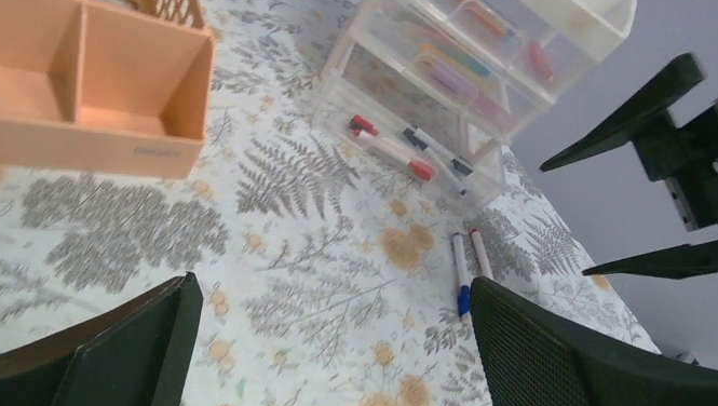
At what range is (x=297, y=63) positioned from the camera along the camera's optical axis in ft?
1.81

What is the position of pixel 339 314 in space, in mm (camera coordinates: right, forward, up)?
(-16, 360, -88)

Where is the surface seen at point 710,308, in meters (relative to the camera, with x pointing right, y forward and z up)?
(0.494, 0.661, -0.148)

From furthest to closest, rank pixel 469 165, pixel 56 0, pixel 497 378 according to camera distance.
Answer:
1. pixel 469 165
2. pixel 56 0
3. pixel 497 378

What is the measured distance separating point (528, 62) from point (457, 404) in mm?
356

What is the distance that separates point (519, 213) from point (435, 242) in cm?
20.7

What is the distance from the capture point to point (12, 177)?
10.95 inches

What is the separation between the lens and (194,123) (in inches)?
13.50

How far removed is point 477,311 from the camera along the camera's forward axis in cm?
14.0

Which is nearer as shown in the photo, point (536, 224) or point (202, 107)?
point (202, 107)

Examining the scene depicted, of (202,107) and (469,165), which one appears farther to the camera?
(469,165)

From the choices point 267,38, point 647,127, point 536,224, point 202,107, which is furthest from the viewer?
point 536,224

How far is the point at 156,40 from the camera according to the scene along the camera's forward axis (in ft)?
1.03

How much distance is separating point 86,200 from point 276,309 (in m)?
0.15

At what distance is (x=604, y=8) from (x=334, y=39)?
1.068 ft

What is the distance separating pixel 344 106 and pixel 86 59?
0.30m

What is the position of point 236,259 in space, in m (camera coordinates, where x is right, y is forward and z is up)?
(-0.090, 0.336, -0.042)

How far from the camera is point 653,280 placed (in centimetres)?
68.8

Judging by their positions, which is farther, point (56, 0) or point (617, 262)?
point (617, 262)

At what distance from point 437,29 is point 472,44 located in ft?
0.14

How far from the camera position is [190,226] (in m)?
0.33

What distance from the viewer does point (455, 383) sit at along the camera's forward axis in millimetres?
385

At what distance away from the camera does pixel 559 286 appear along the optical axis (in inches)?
22.95
